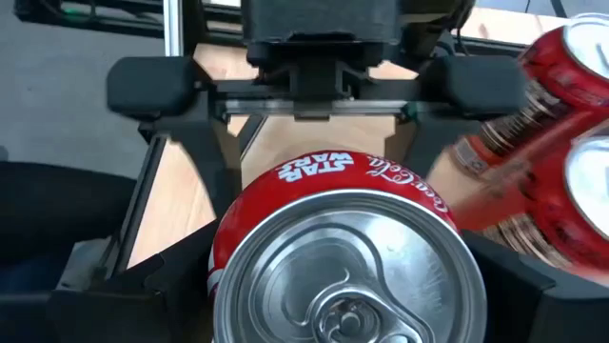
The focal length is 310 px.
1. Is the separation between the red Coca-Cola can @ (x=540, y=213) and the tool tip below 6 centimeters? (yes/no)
no
